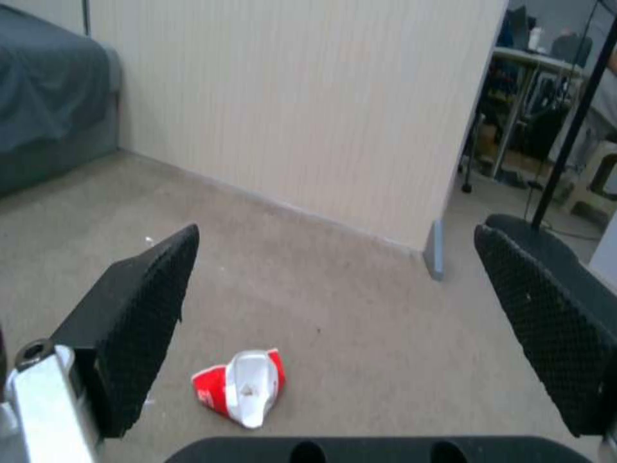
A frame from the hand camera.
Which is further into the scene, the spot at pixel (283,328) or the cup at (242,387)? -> The spot at pixel (283,328).
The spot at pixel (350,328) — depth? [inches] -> ~30.1 inches.
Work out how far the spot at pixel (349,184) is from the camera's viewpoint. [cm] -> ~115.5 centimetres.
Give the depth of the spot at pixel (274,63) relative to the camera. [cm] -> ~106.6 centimetres.
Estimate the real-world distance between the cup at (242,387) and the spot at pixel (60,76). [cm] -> ~89.4 centimetres.
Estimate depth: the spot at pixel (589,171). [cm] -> ~249.4 centimetres.
